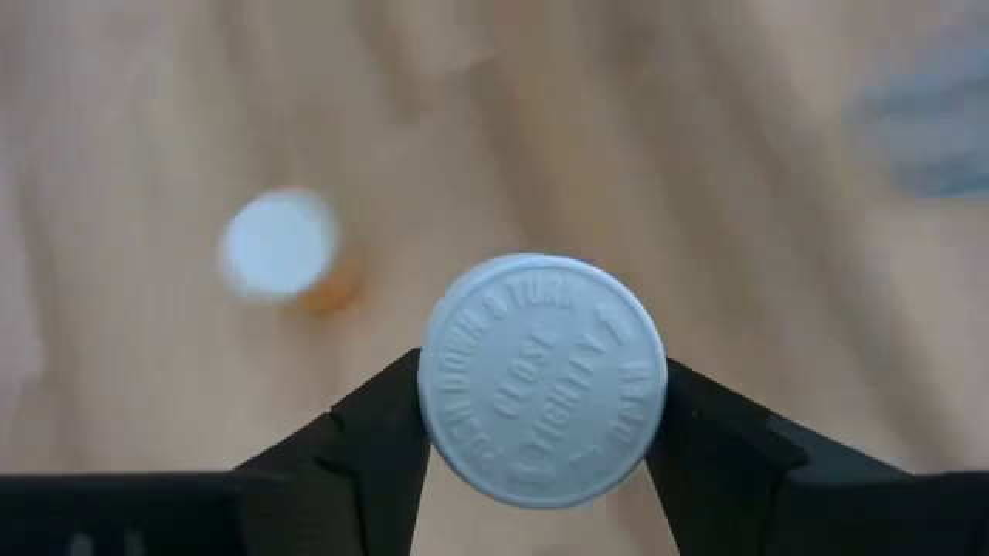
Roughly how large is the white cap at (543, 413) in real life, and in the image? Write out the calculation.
Physical span ≈ 4.3 cm
Opposite edges: (543, 255), (543, 507)
Span in pixels = 507 − 255 = 252 px
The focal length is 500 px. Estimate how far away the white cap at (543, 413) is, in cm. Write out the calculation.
Depth = focal length × physical span ÷ span in pixels = 500 × 4.3 ÷ 252 = 8.5 cm
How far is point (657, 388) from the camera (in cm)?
8.8
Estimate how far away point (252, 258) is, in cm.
20.1
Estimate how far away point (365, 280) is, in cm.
26.7
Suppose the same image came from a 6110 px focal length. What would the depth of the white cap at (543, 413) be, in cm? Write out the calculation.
Depth = focal length × physical span ÷ span in pixels = 6110 × 4.3 ÷ 252 = 104.3 cm
